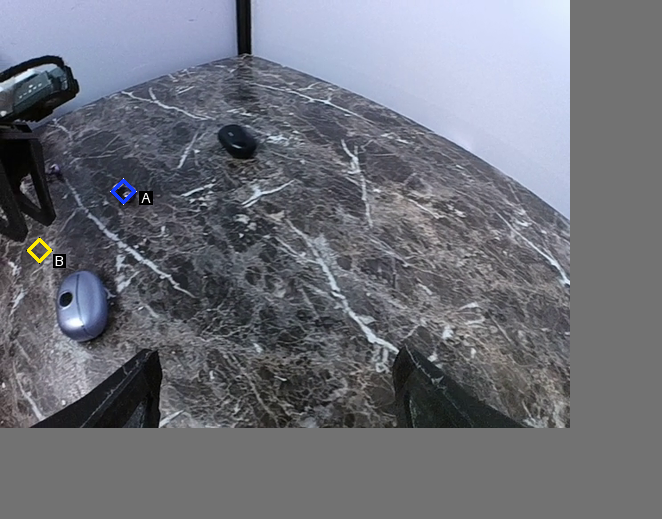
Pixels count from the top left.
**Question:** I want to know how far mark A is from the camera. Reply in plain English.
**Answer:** Around 32.9 cm.

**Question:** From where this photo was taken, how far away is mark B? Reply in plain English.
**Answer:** Mark B sits about 26.7 cm away.

